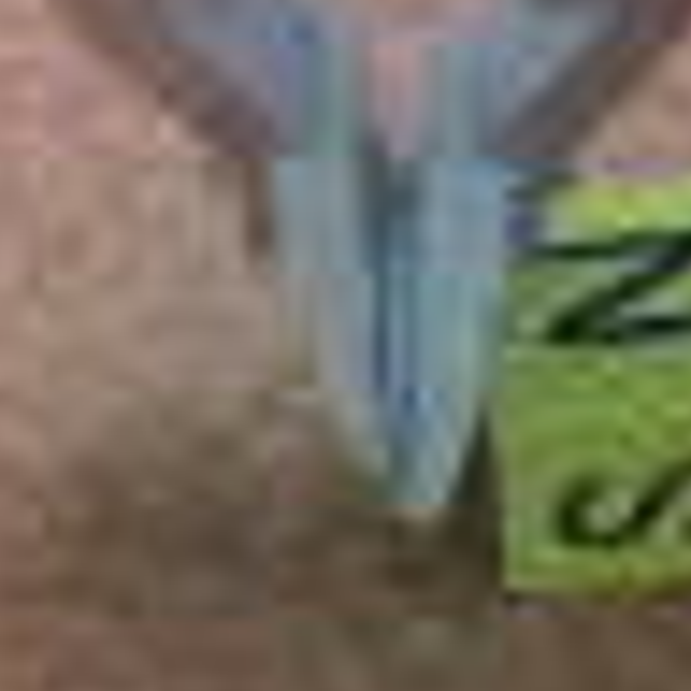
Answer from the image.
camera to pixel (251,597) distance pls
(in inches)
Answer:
7.2 in.
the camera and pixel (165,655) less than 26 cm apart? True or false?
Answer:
True.
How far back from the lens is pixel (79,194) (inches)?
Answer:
9.3 in.
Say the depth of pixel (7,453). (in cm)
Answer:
20.4 cm.
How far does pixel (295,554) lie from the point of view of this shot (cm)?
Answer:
18.7 cm.
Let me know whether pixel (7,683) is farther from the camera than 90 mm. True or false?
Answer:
True.
